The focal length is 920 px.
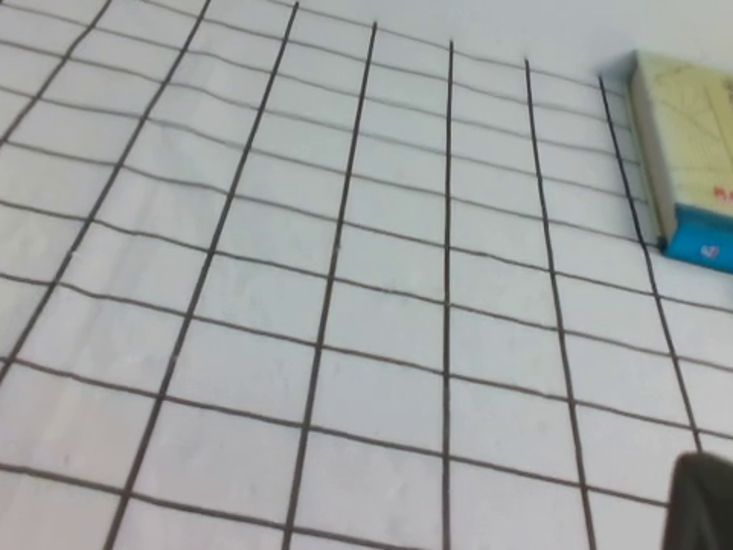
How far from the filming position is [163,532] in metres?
0.26

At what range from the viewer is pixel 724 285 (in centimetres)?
42.8

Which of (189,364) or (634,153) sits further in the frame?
(634,153)

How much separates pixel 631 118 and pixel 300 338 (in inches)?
11.45

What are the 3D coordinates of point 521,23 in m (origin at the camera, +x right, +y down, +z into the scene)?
(0.092, -0.149, 0.549)

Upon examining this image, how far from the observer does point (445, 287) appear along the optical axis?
378mm

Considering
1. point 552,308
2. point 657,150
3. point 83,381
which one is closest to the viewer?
point 83,381

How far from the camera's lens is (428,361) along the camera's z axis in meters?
0.34

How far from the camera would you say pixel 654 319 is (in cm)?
39.6

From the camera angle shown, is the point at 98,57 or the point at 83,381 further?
the point at 98,57

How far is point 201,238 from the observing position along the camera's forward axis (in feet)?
1.20

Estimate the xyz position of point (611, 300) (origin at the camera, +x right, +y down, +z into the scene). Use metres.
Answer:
(0.106, 0.011, 0.399)

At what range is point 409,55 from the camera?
530 millimetres

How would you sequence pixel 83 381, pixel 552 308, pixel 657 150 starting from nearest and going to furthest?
pixel 83 381 → pixel 552 308 → pixel 657 150

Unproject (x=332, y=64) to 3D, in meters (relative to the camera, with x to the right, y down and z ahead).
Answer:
(-0.018, -0.114, 0.500)

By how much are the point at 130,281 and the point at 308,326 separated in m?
0.07

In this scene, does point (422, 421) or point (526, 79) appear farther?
point (526, 79)

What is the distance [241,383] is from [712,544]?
0.756ft

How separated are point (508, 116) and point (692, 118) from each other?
9.9cm

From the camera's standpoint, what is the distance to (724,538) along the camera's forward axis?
9.4cm

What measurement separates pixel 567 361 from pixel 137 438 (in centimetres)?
16.8

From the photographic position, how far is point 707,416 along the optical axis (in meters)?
0.36

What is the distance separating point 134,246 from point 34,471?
0.352ft
